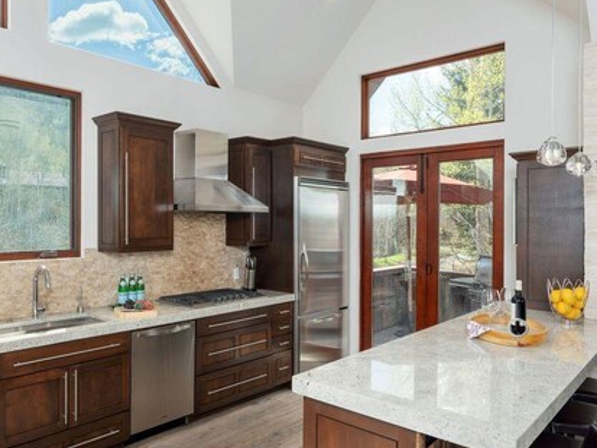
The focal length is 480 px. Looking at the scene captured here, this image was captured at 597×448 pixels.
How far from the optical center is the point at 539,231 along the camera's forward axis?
371 cm

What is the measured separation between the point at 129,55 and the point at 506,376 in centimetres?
383

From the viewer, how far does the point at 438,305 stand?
16.6 ft

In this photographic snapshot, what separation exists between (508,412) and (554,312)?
2229 millimetres

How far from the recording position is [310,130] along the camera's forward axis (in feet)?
19.5

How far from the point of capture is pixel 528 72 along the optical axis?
4478 mm

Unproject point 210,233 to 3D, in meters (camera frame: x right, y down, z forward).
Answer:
(-0.90, 0.09, 4.78)

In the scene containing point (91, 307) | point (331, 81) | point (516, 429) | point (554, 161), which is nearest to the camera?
point (516, 429)

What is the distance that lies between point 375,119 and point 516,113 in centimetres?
149

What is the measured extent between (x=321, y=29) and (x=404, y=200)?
2.06m

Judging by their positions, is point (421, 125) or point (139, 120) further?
point (421, 125)

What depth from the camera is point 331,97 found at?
5.77 metres

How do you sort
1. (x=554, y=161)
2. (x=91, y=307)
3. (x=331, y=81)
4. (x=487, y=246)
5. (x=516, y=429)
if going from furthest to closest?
(x=331, y=81)
(x=487, y=246)
(x=91, y=307)
(x=554, y=161)
(x=516, y=429)

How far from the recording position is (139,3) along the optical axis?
427cm

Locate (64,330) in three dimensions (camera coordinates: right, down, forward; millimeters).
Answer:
(-1540, 697, 3002)

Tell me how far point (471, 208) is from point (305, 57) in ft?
7.94

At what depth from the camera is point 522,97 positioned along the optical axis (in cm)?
451

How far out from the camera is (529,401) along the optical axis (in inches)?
74.1

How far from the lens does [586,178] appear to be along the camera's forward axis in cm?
337

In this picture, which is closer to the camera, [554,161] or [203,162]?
[554,161]

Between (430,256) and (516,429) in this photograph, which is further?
(430,256)

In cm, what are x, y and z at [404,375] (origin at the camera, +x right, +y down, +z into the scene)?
(45, 66, 215)

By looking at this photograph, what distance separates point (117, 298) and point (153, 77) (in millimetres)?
2016
